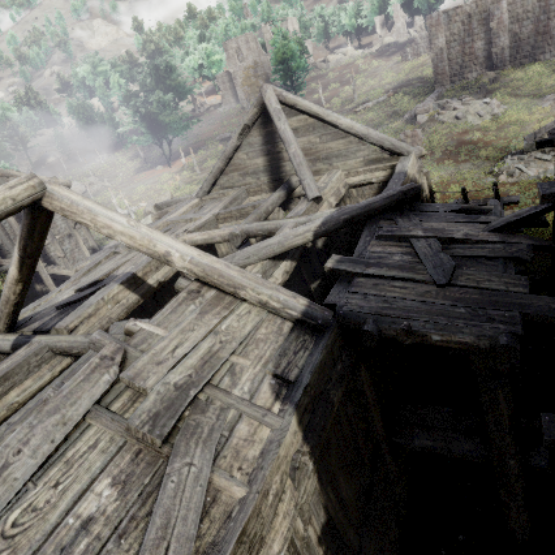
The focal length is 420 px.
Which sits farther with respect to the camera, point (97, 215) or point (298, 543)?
point (97, 215)

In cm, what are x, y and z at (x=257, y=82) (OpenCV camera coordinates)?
(-363, -3679, 7956)

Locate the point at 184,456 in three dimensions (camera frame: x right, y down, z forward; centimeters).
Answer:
(-95, 185, 435)

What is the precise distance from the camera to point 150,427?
4.40m

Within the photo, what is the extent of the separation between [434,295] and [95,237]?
39.8 meters

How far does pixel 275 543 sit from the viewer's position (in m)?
4.21

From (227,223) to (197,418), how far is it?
10.3 meters

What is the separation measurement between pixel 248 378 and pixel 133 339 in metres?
1.62

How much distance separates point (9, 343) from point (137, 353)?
615cm

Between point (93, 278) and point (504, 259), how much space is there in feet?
34.3

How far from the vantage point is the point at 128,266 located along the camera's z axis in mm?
12354

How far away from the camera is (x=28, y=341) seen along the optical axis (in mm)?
9465

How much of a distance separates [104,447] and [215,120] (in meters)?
83.0

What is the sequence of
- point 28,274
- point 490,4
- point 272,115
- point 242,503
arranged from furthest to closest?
point 490,4, point 272,115, point 28,274, point 242,503

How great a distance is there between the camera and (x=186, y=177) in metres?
51.5

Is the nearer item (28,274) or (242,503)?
(242,503)

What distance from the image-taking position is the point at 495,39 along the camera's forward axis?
34.8m

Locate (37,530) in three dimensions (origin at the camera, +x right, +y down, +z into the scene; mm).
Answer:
(-2091, 2216, 3745)

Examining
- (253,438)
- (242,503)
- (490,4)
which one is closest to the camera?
(242,503)

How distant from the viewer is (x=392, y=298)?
21.7 ft

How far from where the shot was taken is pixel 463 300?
631 centimetres

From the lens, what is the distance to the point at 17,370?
28.3 ft

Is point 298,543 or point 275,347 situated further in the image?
point 275,347
